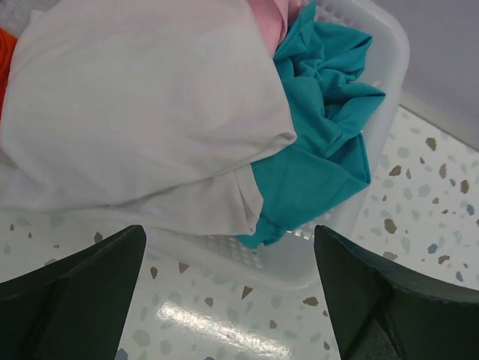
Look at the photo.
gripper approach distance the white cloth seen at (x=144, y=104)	0.110 m.
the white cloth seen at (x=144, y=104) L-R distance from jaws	0.067 m to the left.
